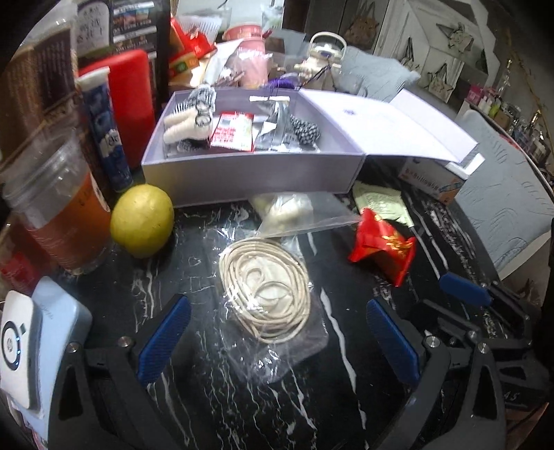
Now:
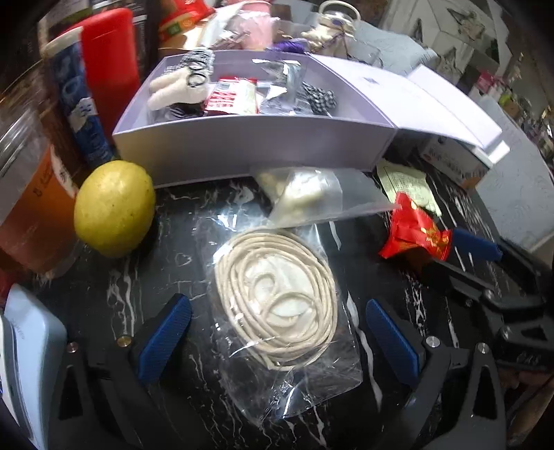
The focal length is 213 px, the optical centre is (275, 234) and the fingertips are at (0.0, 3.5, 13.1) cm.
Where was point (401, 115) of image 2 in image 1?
[374, 142]
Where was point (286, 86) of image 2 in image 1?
[277, 122]
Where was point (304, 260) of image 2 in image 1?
[285, 261]
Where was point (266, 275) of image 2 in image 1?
[255, 269]
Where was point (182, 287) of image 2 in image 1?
[193, 281]
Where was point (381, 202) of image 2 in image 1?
[346, 216]
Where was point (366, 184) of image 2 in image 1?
[334, 203]
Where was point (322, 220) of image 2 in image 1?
[299, 231]
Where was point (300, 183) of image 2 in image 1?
[281, 204]
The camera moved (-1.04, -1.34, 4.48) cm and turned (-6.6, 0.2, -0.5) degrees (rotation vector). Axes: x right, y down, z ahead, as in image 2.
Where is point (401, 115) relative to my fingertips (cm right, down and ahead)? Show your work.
Same point in image 1: (374, 142)
Lens distortion: too large to triangulate
Estimated depth: about 16.1 cm
Right of the camera: about 12.6 cm
Down from the camera: about -11.9 cm
From the fingertips = (right, down, depth) - fingertips = (12.6, -11.9, 16.1) - (0.0, 3.5, 13.1) = (12.6, -15.4, 3.0) cm
Would closing now pinch that exact spot? no
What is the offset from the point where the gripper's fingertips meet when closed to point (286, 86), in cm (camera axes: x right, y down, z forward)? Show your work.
Same point in image 1: (277, 122)
Lens distortion: too large to triangulate
Estimated depth: about 20.0 cm
Right of the camera: about 1.3 cm
Down from the camera: about -16.8 cm
From the fingertips = (right, down, depth) - fingertips = (1.3, -16.8, 20.0) - (0.0, 3.5, 13.1) = (1.3, -20.3, 6.9) cm
Would closing now pinch that exact spot? no
